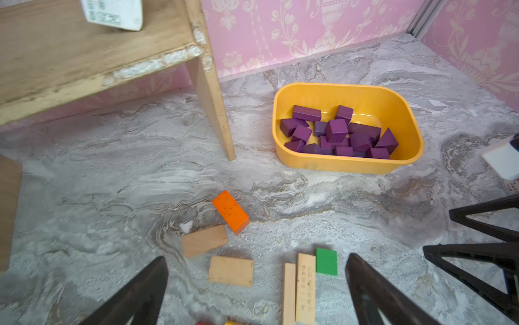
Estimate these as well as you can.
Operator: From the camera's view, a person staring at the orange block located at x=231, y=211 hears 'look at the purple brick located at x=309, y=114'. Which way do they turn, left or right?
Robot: right
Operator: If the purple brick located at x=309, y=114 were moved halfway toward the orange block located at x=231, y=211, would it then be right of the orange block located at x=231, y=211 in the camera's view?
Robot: yes
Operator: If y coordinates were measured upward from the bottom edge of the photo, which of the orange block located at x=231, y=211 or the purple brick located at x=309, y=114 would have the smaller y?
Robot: the orange block
